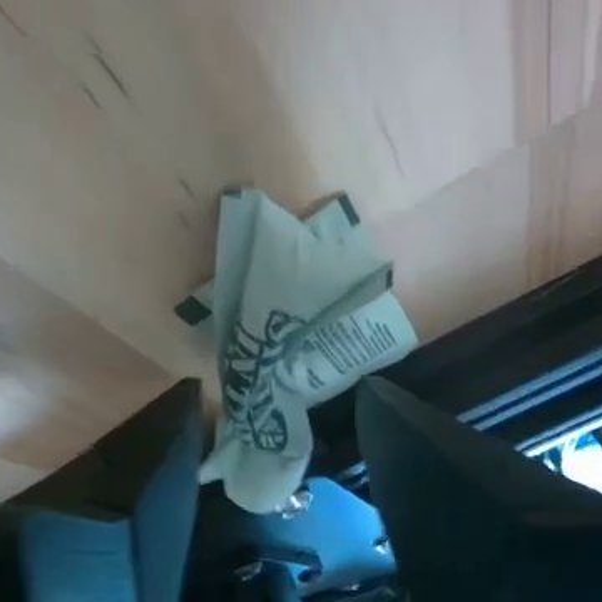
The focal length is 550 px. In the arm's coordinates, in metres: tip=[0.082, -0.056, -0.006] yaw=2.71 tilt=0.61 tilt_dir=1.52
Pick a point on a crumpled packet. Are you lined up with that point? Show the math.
Crumpled packet: pixel (288, 335)
Where the gripper would land, going straight down: (282, 396)
Offset right in the image ≈ 0.002 m
Offset up in the image ≈ 0.014 m
Image right, in the arm's axes = (cos(yaw), sin(yaw)) = (cos(2.71), sin(2.71)) = (-0.908, 0.418)
Image up, in the arm's axes = (-sin(yaw), cos(yaw)) = (-0.418, -0.908)
Move = offset right * image right + offset up * image up = 0.002 * (-0.908, 0.418) + 0.014 * (-0.418, -0.908) = (-0.008, -0.012) m
Target = tip + move = (0.082, -0.056) + (-0.008, -0.012) = (0.074, -0.068) m
Distance to move = sqrt((-0.008)^2 + (-0.012)^2) = 0.014 m
Lined up (within 0.02 m)? 0.014 < 0.02, so yes
